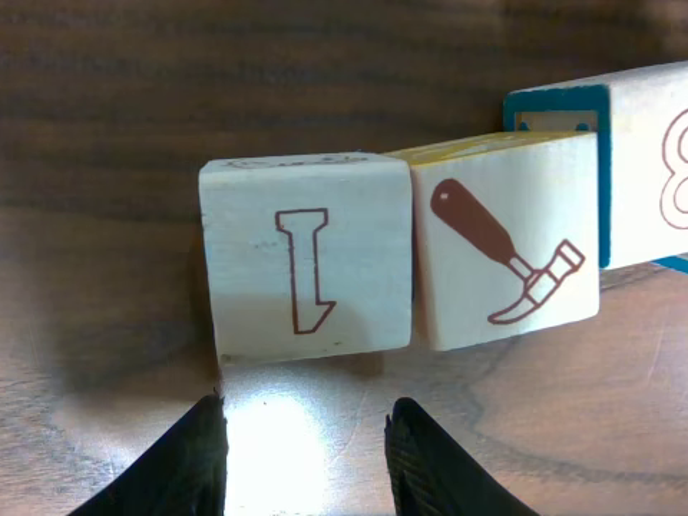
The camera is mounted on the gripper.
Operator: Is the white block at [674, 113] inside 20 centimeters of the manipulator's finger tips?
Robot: Yes.
